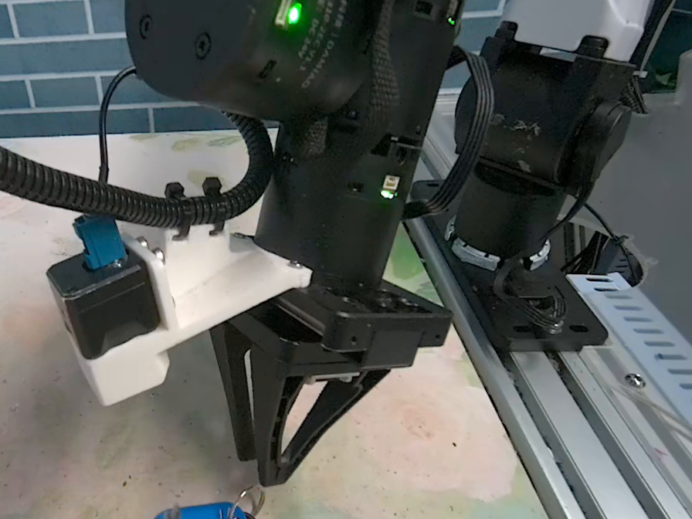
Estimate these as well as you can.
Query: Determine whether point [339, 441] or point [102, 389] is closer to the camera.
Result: Point [102, 389].
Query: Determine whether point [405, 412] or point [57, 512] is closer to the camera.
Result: Point [57, 512].
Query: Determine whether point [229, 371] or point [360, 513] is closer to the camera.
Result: Point [229, 371].
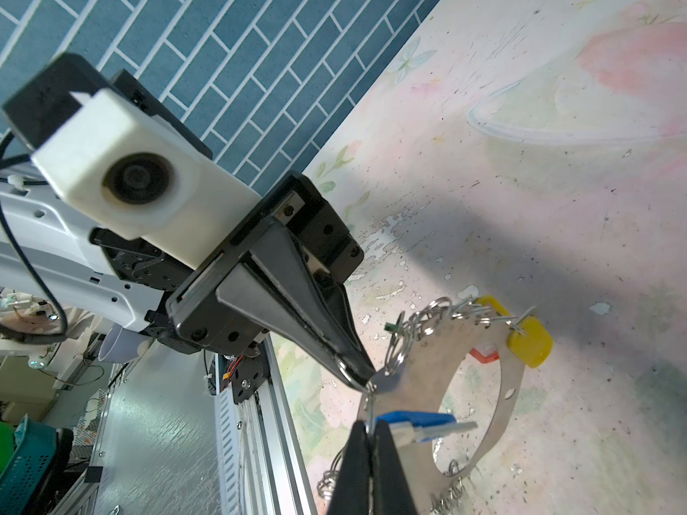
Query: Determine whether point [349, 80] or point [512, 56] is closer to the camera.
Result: Point [512, 56].
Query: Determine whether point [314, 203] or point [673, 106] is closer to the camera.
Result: Point [314, 203].
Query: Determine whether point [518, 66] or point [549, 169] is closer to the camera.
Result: Point [549, 169].
